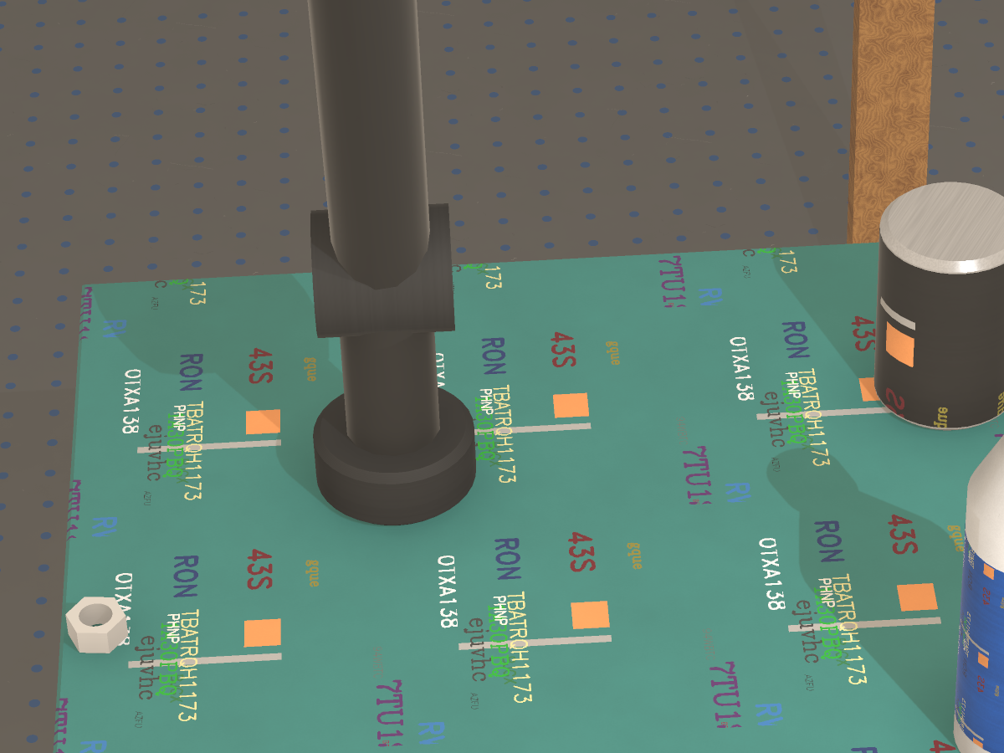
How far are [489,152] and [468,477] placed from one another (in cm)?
158.7

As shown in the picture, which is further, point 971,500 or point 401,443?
point 401,443

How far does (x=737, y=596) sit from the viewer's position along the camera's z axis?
1.91 meters

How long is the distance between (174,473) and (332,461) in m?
0.10

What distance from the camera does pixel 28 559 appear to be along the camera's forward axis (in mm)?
3124

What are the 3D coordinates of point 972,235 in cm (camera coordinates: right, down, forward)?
(23.6, -7.1, 194.7)

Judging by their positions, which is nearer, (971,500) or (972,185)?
(971,500)

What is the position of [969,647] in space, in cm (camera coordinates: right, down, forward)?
(21.3, 12.4, 177.6)

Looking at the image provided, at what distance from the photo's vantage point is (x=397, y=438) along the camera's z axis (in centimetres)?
193.9

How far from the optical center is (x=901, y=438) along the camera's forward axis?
78.63 inches

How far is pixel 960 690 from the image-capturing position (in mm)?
1802

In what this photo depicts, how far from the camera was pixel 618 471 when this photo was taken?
78.14 inches

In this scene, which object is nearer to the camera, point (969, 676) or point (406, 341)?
point (969, 676)

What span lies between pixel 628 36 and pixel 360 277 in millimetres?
1830

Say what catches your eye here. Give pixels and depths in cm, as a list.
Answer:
- nut [93,616]: 190.5 cm

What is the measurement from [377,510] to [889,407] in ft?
0.90

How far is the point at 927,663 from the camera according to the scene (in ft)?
6.13

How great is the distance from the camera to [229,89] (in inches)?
142.52
